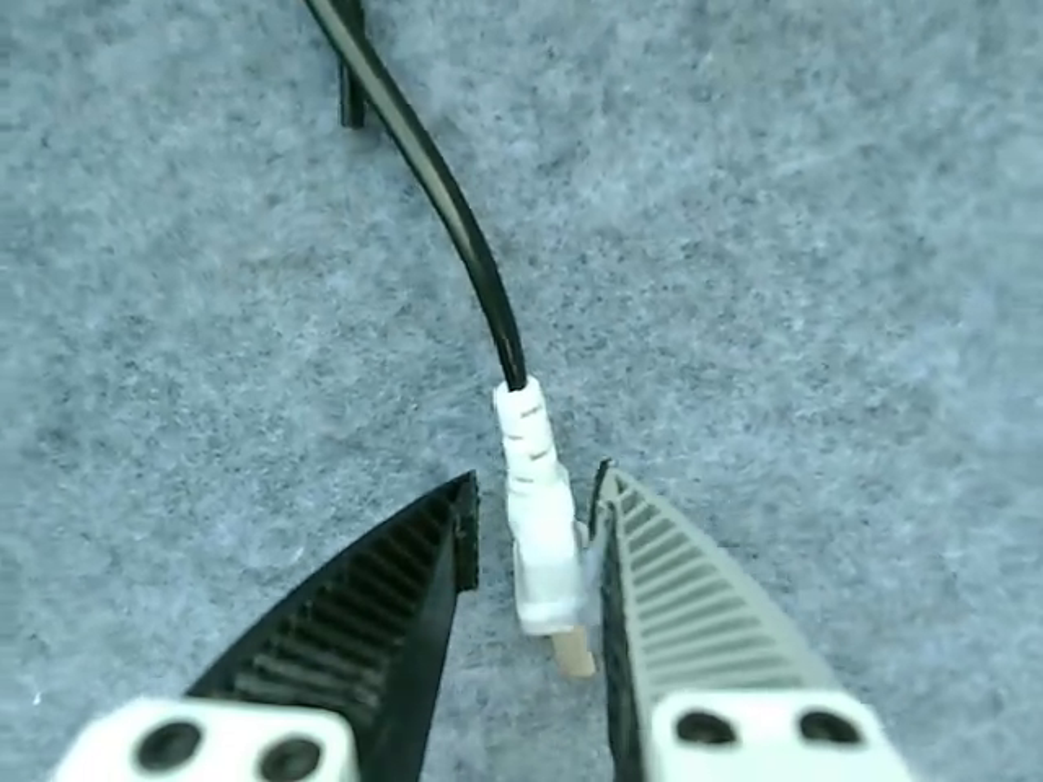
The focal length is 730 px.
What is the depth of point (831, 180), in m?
0.11
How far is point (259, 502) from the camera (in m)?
0.14
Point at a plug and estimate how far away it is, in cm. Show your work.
Location: (541, 505)
Edges: (512, 531), (575, 524)
Size in the image = √((575 − 512)² + (531 − 524)²) = 63 px
Physical size ≈ 1.0 cm
Distance = focal length × physical size / size in the image = 730 × 1.0 / 63 = 11.6 cm
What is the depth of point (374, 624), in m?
0.10
